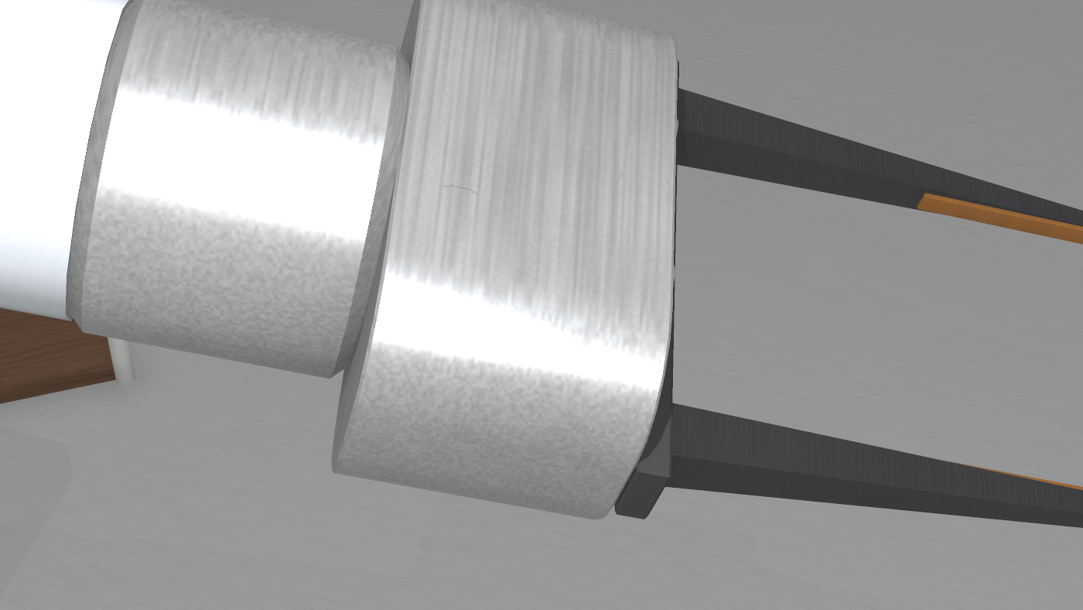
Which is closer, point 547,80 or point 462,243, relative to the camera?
point 462,243

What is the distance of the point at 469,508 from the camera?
1.603 metres

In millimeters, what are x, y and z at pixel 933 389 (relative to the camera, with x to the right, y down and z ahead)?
(371, 80, 1719)

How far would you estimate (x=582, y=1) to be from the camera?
83.36 inches

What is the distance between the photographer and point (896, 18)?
2.116 metres

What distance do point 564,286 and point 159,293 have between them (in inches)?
2.65

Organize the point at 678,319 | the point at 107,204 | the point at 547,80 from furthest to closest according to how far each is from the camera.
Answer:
the point at 678,319 → the point at 547,80 → the point at 107,204

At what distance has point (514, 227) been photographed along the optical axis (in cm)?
29.9

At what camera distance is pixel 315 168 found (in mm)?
296

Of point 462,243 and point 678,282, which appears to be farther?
point 678,282

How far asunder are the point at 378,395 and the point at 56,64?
0.246 feet

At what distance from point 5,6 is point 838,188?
163 millimetres

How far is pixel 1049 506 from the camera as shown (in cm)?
32.3

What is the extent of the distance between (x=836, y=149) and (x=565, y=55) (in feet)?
0.217

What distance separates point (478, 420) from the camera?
295 mm

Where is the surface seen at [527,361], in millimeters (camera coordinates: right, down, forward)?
(-2, 9, 291)

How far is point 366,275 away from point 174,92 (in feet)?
0.141

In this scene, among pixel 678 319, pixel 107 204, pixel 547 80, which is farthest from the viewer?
pixel 678 319

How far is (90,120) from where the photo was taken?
29.2 cm

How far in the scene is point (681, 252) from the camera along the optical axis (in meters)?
1.835

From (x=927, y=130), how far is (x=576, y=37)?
5.601ft

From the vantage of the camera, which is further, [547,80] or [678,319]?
[678,319]

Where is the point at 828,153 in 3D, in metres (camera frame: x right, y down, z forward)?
(0.057, -0.030, 0.360)
